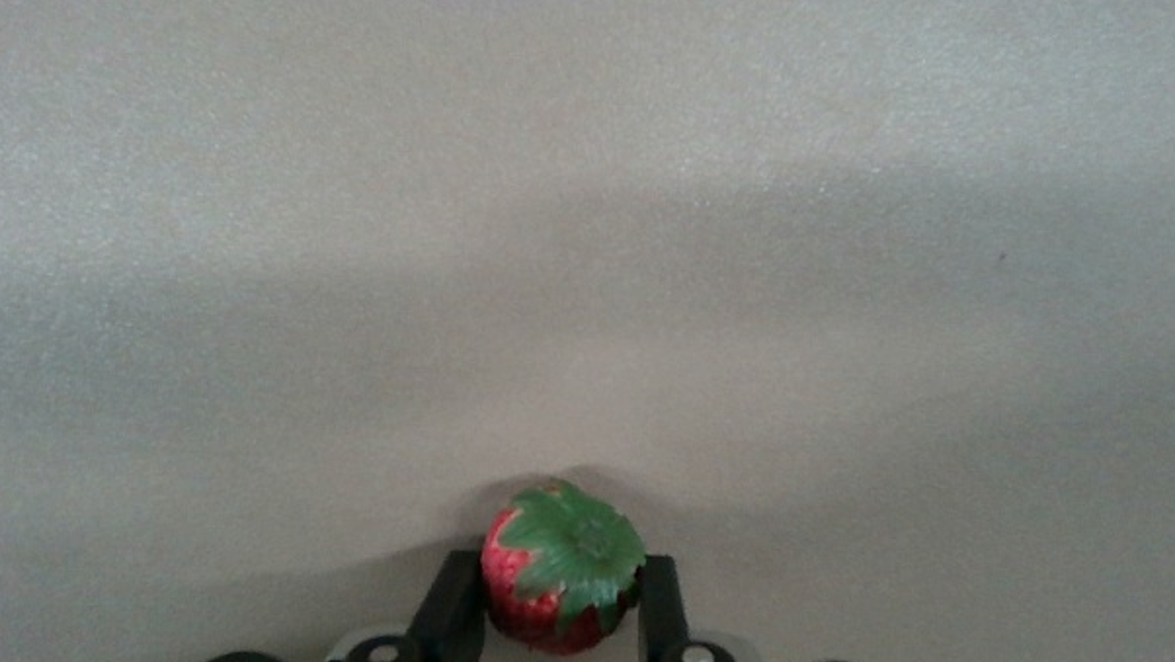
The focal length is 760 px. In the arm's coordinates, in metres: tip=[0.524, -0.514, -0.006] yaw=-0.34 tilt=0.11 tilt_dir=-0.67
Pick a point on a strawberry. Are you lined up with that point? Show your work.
Strawberry: at (563, 555)
Going straight down, the gripper lands at: (557, 626)
Gap right in the image ≈ 0.001 m
Gap up in the image ≈ 0.024 m
Image right, in the arm's axes = (cos(yaw), sin(yaw)) = (cos(-0.34), sin(-0.34)) = (0.943, -0.333)
Image up, in the arm's axes = (-sin(yaw), cos(yaw)) = (0.333, 0.943)
Move = gap right * image right + gap up * image up = 0.001 * (0.943, -0.333) + 0.024 * (0.333, 0.943) = (0.009, 0.022) m
Goal = tip + move = (0.524, -0.514) + (0.009, 0.022) = (0.533, -0.492) m
Length of the move = sqrt(0.009^2 + 0.022^2) = 0.024 m
Lined up (within 0.02 m)? 0.024 >= 0.02, so no
